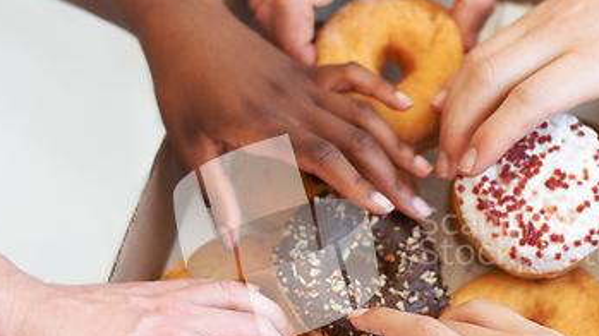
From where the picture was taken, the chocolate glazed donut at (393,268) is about 79.4 cm away.
